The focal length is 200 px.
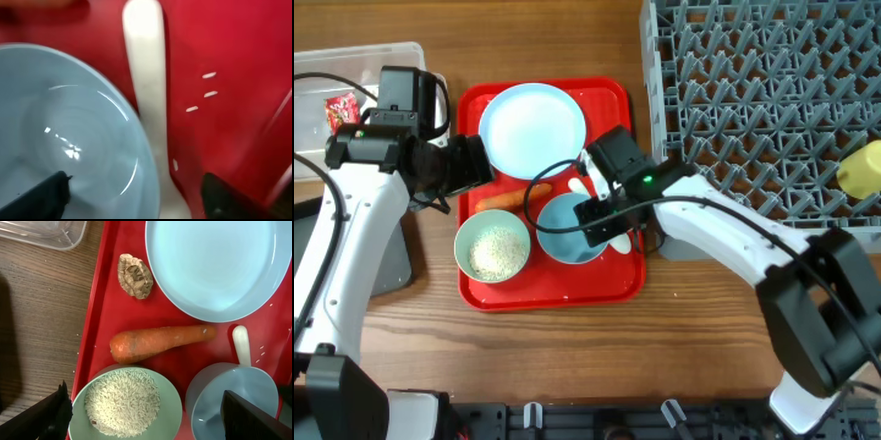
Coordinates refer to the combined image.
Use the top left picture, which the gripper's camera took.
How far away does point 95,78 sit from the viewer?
0.377ft

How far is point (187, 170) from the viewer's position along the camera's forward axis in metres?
0.12

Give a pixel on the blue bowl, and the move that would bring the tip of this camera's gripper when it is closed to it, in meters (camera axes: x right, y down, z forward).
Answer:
(15, 121), offset (-0.074, -0.027, 0.021)

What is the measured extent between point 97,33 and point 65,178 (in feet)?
0.28

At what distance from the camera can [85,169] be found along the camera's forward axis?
132mm

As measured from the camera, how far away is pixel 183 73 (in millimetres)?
116

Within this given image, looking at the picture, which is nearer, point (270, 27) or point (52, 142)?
point (270, 27)

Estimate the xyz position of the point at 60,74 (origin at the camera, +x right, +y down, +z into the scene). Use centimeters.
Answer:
(-4.8, -2.0, 10.8)

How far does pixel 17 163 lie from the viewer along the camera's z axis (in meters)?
0.12

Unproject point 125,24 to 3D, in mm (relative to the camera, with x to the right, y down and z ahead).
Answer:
(-12, -48, 111)

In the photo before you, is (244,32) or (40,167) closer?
(244,32)

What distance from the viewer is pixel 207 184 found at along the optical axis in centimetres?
8.9

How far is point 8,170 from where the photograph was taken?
0.12 m

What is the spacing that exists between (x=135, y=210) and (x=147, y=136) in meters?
0.05

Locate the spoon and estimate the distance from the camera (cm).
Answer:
(149,79), 11.6 cm

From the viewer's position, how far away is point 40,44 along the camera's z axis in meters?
0.13

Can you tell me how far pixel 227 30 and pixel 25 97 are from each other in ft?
0.39

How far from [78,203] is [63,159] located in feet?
0.11
